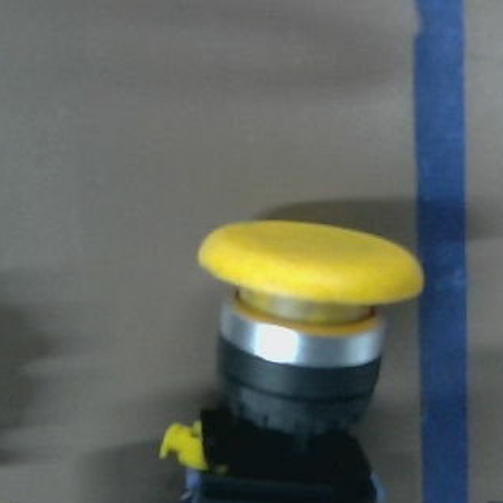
Looking at this picture, how long is the yellow button at (293, 260)?
a: 4.5 cm
b: 3.0 cm
a
